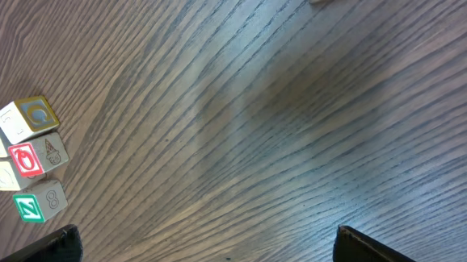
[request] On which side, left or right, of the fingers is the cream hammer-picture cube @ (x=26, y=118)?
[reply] left
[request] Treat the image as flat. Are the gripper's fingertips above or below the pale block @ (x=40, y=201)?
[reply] below
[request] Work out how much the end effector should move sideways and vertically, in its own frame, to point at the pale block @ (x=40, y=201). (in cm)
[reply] 15.9 to the left / 8.2 down
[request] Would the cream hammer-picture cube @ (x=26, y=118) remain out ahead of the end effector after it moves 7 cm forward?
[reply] yes
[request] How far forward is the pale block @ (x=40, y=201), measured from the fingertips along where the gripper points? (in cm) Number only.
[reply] 13.1
